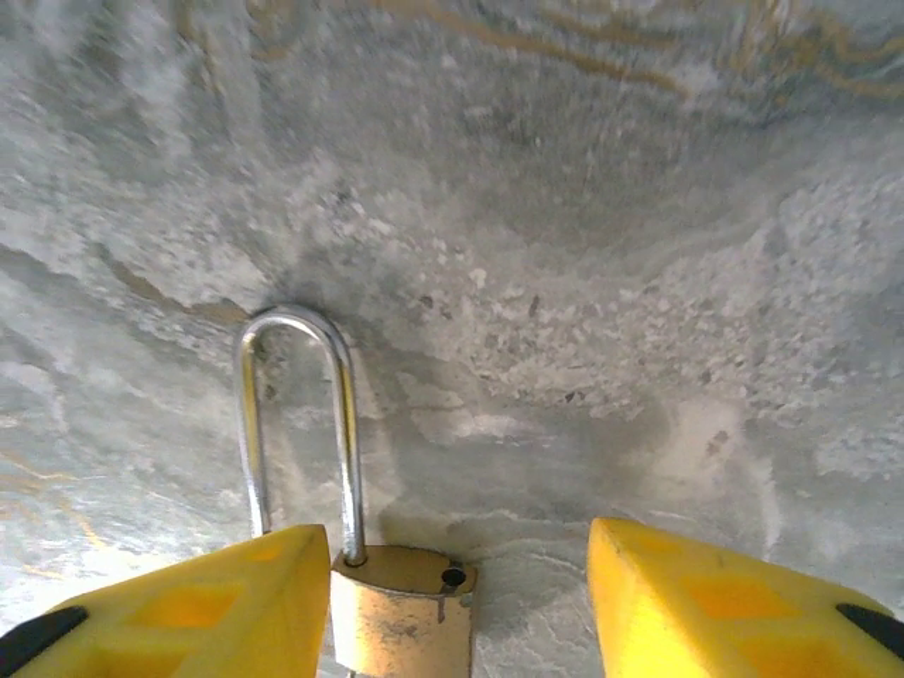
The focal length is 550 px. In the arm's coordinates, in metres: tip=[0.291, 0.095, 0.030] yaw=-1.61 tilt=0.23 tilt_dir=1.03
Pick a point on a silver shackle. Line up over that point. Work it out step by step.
Silver shackle: pixel (348, 435)
Going straight down, the gripper lands at: (476, 490)
Gap right in the image: about -0.025 m
Gap up in the image: about 0.011 m
Image right, in the arm's axes = (cos(yaw), sin(yaw)) = (cos(-1.61), sin(-1.61)) = (-0.039, -0.999)
Image up, in the arm's axes = (-sin(yaw), cos(yaw)) = (0.999, -0.039)
Move = gap right * image right + gap up * image up = -0.025 * (-0.039, -0.999) + 0.011 * (0.999, -0.039) = (0.012, 0.025) m
Target = tip + move = (0.291, 0.095) + (0.012, 0.025) = (0.303, 0.120) m
Distance to move = sqrt(0.012^2 + 0.025^2) = 0.028 m
Lined up before moving (within 0.02 m)? 0.028 >= 0.02, so no
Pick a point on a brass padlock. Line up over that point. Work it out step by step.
Brass padlock: pixel (403, 613)
Going straight down, the gripper lands at: (476, 490)
Gap right in the image: about -0.012 m
Gap up in the image: about -0.021 m
Image right, in the arm's axes = (cos(yaw), sin(yaw)) = (cos(-1.61), sin(-1.61)) = (-0.039, -0.999)
Image up, in the arm's axes = (-sin(yaw), cos(yaw)) = (0.999, -0.039)
Move = gap right * image right + gap up * image up = -0.012 * (-0.039, -0.999) + (-0.021) * (0.999, -0.039) = (-0.021, 0.013) m
Target = tip + move = (0.291, 0.095) + (-0.021, 0.013) = (0.270, 0.108) m
Distance to move = sqrt((-0.021)^2 + 0.013^2) = 0.025 m
Lined up before moving (within 0.02 m)? 0.025 >= 0.02, so no
